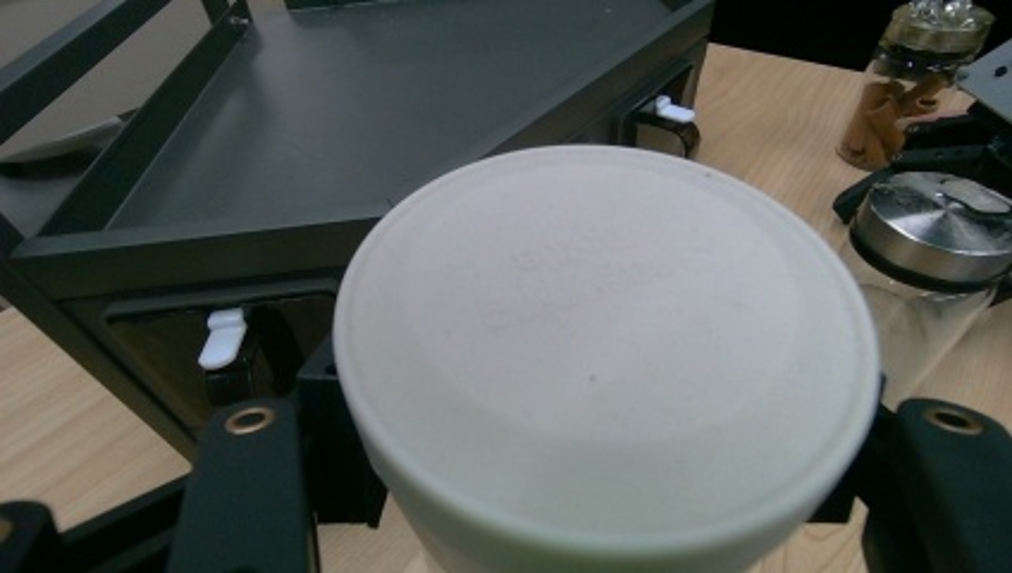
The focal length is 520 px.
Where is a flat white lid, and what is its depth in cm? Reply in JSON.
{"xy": [602, 347], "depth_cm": 7.0}
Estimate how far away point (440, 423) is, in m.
0.063
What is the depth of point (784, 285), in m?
0.077
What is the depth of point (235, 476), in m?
0.064
